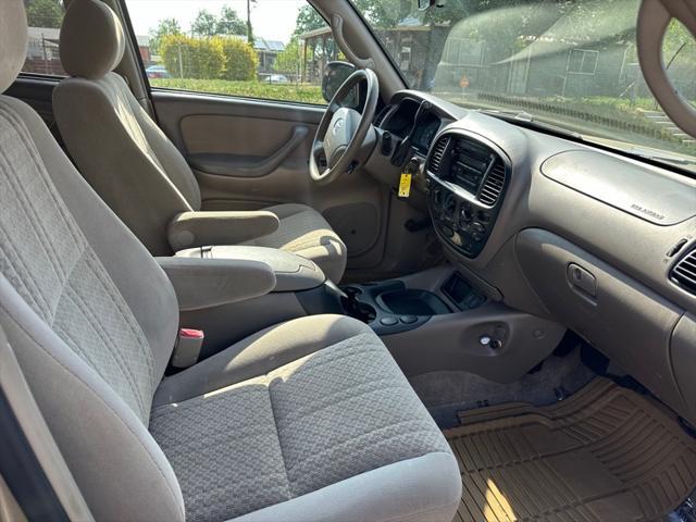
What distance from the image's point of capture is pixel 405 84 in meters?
2.43

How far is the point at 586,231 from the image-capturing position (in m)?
1.37

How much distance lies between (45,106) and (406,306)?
1740 mm

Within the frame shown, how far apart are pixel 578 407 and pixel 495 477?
15.6 inches

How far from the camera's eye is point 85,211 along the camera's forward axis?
1.11 m

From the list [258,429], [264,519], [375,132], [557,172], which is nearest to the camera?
[264,519]

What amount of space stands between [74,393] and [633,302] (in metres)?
1.10

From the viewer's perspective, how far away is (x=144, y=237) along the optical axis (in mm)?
1883

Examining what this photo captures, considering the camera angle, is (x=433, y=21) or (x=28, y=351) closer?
(x=28, y=351)

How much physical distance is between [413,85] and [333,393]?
1.64 metres

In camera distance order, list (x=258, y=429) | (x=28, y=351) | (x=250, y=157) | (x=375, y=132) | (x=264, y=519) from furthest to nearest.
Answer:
1. (x=250, y=157)
2. (x=375, y=132)
3. (x=258, y=429)
4. (x=264, y=519)
5. (x=28, y=351)

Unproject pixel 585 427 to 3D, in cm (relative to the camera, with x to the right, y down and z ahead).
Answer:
(72, 50, 177)

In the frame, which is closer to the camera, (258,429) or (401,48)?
(258,429)

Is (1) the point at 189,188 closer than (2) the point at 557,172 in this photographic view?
No

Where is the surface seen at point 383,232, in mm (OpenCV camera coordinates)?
(159, -130, 2641)

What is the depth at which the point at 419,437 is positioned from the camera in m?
1.04

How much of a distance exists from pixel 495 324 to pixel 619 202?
64 centimetres

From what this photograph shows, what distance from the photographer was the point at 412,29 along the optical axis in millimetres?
2355

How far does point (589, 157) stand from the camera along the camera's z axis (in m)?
1.50

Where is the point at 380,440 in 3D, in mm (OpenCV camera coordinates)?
(56, 316, 1032)

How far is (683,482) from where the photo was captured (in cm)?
154

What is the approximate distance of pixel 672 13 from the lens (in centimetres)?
67

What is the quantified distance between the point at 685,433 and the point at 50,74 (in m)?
2.69
